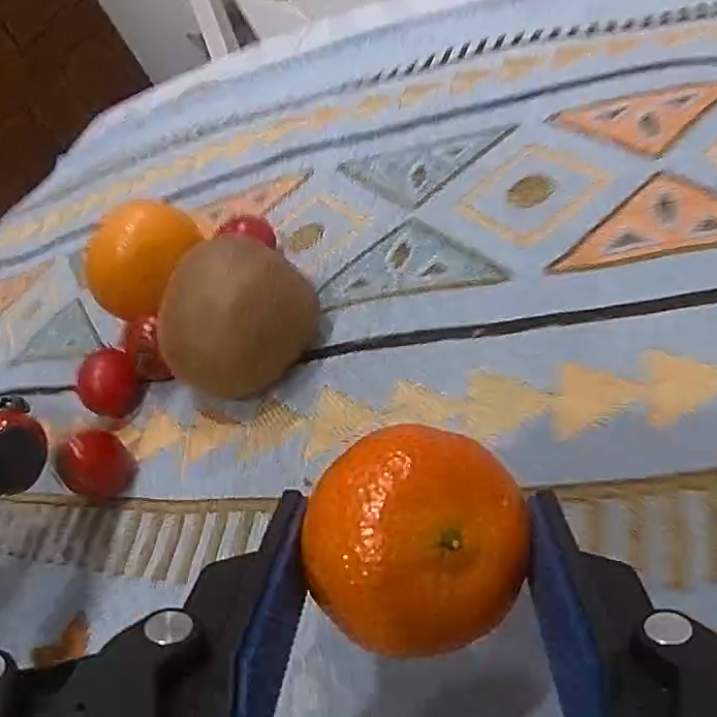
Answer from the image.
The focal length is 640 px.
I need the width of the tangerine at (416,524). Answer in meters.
Close to 0.039 meters.
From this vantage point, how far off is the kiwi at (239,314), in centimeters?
It's 20.1 centimeters away.
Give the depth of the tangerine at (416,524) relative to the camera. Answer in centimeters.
Looks like 9.9 centimeters.
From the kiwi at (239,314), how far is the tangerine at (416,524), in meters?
~0.124 meters
